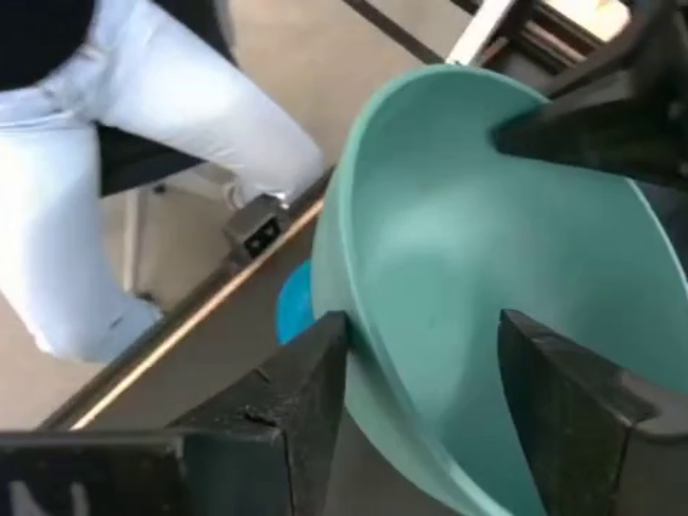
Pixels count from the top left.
1. To center the gripper on the teal bowl @ <467, 231>, go left or right?
right
2. Determine the axial distance between the fingertips and the teal bowl @ <467, 231>. (Unit: millimeters)
107 mm
